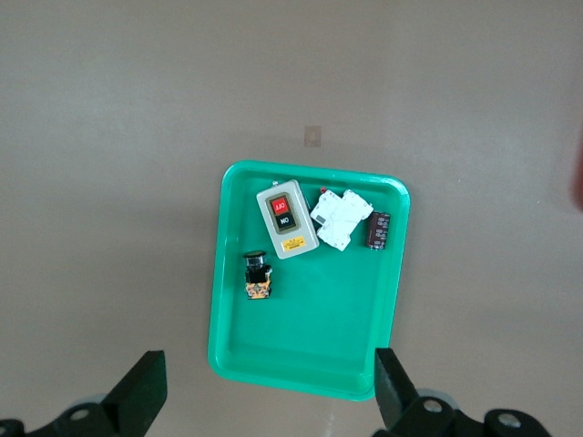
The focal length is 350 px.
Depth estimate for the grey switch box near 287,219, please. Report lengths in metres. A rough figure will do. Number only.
0.47

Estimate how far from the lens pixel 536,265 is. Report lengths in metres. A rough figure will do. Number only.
0.49

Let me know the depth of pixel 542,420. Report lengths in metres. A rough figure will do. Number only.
0.52

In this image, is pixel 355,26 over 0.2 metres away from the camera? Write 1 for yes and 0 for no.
1

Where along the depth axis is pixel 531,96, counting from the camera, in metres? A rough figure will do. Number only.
0.46

